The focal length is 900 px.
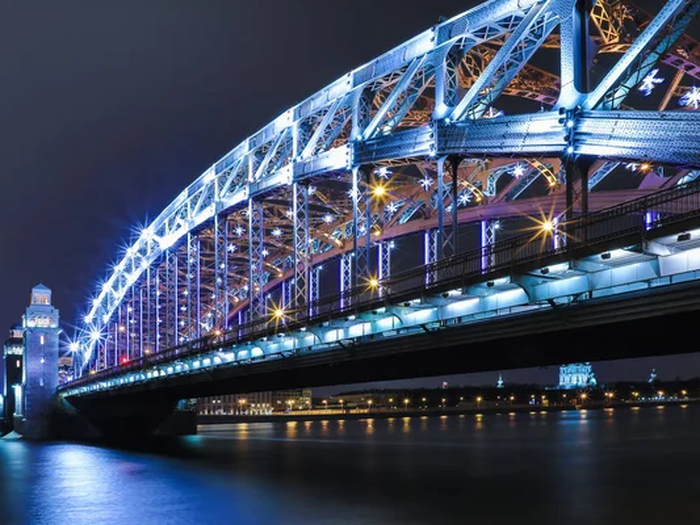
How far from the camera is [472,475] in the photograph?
44.7 metres

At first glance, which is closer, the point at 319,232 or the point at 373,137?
the point at 373,137

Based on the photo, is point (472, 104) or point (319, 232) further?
point (319, 232)

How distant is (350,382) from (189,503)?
12.7 meters

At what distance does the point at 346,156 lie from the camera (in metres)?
46.4

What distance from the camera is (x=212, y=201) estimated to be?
236ft

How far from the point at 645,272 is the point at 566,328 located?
12.4 ft

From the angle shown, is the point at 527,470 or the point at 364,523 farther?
the point at 527,470

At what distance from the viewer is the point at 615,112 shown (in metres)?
30.9

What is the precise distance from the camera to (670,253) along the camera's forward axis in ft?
75.7

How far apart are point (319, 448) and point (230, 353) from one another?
74.7 feet

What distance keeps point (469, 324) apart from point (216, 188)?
39.9 metres

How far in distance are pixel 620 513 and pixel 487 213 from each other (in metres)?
32.7

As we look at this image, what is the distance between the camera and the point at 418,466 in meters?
50.7

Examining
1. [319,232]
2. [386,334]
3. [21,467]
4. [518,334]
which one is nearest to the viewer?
[518,334]

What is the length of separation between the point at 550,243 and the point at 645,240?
20.9 meters

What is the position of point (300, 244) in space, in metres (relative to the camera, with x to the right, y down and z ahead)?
(-4.09, -1.45, 74.13)

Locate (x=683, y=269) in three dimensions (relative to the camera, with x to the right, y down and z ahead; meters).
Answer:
(8.44, 0.18, 22.87)

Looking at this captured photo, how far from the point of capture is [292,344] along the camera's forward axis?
42.9 metres

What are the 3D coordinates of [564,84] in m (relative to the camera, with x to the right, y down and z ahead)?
(7.66, -6.37, 32.37)

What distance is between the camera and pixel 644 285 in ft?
79.1

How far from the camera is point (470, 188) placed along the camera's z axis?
55.5 metres

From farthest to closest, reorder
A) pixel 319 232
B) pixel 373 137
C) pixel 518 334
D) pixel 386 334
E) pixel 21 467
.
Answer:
1. pixel 319 232
2. pixel 21 467
3. pixel 373 137
4. pixel 386 334
5. pixel 518 334
